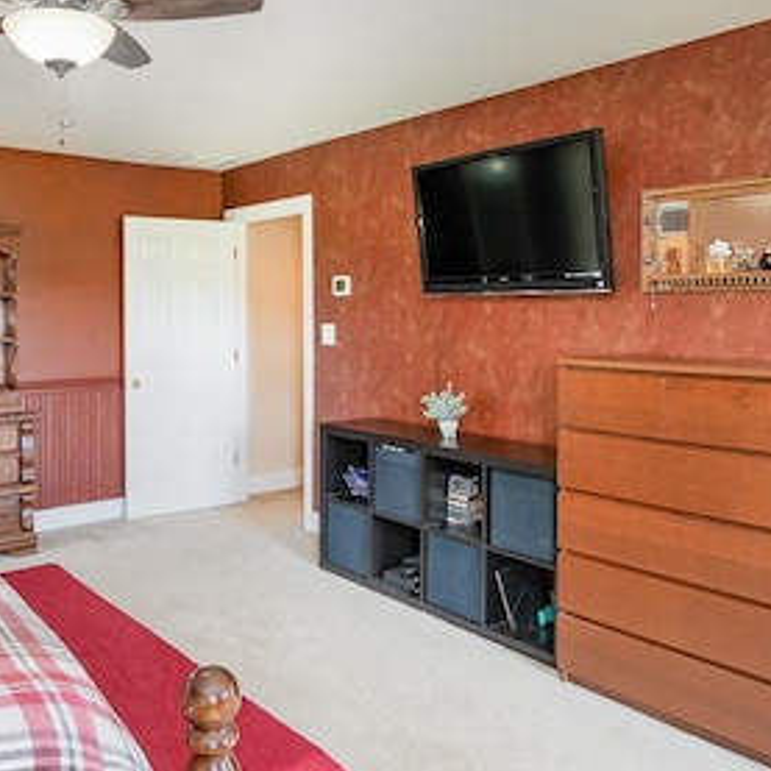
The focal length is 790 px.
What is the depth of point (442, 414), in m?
3.880
